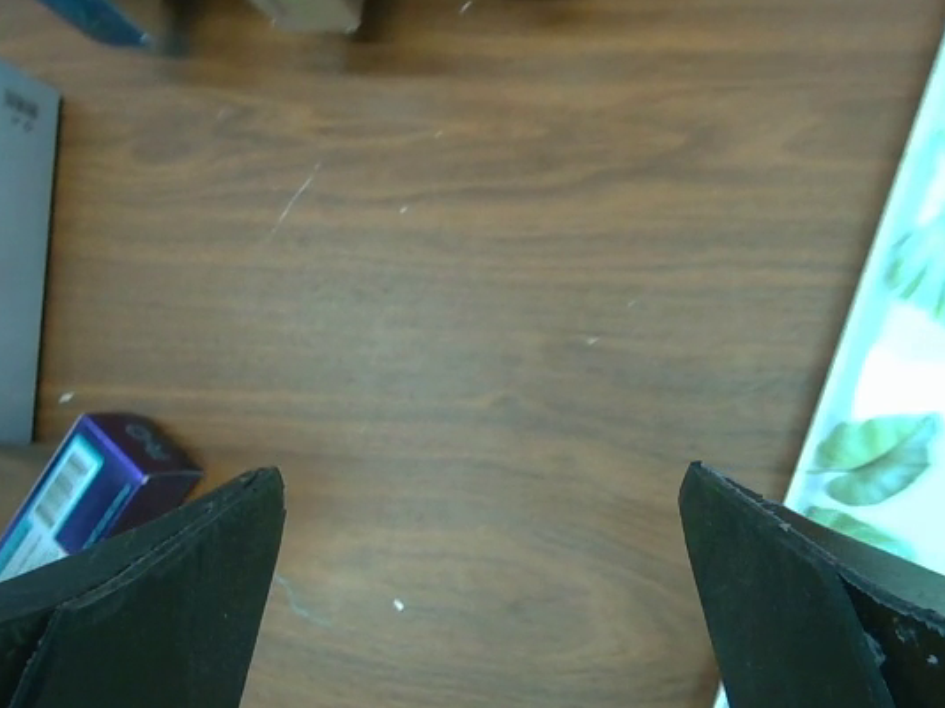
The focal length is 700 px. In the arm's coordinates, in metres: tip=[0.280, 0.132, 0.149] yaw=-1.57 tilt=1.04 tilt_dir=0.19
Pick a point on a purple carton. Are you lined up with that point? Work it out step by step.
Purple carton: pixel (115, 473)
Going straight down, the gripper lands at: (590, 486)
Gap right in the image ≈ -0.198 m
Gap up in the image ≈ 0.005 m
Image right, in the arm's axes = (cos(yaw), sin(yaw)) = (cos(-1.57), sin(-1.57)) = (0.001, -1.000)
Image up, in the arm's axes = (-sin(yaw), cos(yaw)) = (1.000, 0.001)
Move = gap right × image right + gap up × image up = -0.198 × (0.001, -1.000) + 0.005 × (1.000, 0.001) = (0.005, 0.198) m
New position = tip + move = (0.280, 0.132) + (0.005, 0.198) = (0.285, 0.330) m
Distance to move = √(0.005² + 0.198²) = 0.198 m
Lined up (within 0.02 m)? 0.198 ≥ 0.02, so no
